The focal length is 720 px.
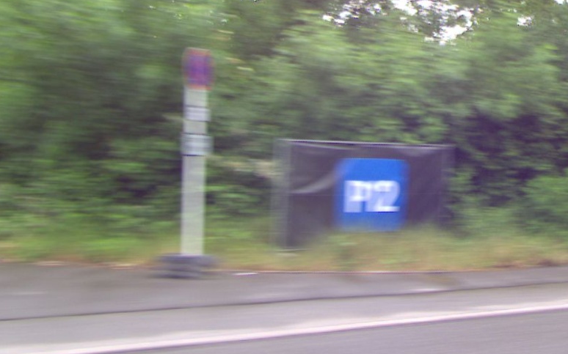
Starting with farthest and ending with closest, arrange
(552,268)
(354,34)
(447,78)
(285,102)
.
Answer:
(354,34), (285,102), (447,78), (552,268)

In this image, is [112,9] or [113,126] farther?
[113,126]

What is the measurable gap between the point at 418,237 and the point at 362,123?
2489 millimetres

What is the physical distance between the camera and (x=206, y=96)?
13.8m

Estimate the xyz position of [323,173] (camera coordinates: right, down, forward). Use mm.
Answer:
(703, -64, 12502)

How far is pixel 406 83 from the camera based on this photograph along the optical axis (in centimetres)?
1337

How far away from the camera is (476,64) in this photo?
13768mm

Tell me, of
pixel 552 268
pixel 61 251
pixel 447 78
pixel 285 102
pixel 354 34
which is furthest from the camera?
pixel 354 34

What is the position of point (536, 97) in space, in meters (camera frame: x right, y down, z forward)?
(5.04, -1.56, 13.86)

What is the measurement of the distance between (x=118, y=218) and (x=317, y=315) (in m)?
5.85

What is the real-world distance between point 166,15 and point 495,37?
6.05 m

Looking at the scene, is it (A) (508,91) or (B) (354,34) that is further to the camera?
(B) (354,34)

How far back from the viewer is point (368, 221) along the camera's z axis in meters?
12.6

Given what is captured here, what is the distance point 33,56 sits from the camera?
12388 mm

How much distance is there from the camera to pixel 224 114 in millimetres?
13437

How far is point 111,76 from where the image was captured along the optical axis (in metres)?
13.3

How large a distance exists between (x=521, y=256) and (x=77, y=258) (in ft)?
24.1

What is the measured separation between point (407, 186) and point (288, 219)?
2.41m

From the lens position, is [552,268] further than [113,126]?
No

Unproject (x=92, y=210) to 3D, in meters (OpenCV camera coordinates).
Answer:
(-3.12, 0.55, 12.90)

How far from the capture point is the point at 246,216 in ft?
42.6

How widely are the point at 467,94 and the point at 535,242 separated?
10.5ft

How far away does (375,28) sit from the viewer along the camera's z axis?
563 inches
